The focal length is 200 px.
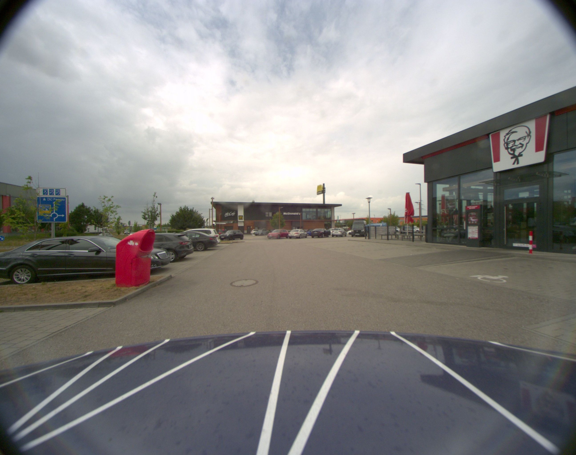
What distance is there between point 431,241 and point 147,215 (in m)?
29.1

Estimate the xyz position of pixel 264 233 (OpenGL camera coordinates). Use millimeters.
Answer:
(-6344, -836, -51067)

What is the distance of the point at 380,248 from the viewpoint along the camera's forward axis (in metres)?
13.1

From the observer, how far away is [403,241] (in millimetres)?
16734

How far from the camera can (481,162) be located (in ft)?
34.5

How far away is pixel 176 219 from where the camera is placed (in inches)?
1582

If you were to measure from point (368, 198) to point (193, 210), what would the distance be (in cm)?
3644

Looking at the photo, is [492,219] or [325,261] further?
[492,219]

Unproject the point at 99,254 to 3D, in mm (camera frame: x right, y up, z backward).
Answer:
(-6029, -800, -6439)

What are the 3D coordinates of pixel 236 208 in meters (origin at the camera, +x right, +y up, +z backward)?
(-15.52, 6.33, -59.80)

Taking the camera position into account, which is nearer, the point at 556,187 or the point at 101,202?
the point at 556,187

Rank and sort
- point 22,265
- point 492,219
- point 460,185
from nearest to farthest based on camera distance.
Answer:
point 22,265
point 492,219
point 460,185

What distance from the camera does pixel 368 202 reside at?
1963cm

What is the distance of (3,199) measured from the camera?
43.3 m

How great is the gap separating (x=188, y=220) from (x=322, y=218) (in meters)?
41.6

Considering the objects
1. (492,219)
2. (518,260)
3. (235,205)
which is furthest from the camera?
(235,205)

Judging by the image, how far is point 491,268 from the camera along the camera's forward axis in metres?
6.84

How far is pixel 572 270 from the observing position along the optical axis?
21.1 ft

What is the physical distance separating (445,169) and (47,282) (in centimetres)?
1879

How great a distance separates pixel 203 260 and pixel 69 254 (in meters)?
5.10

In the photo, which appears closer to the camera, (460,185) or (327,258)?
(327,258)

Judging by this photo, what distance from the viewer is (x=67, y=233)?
1594 inches

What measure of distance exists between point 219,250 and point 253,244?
4.37 metres
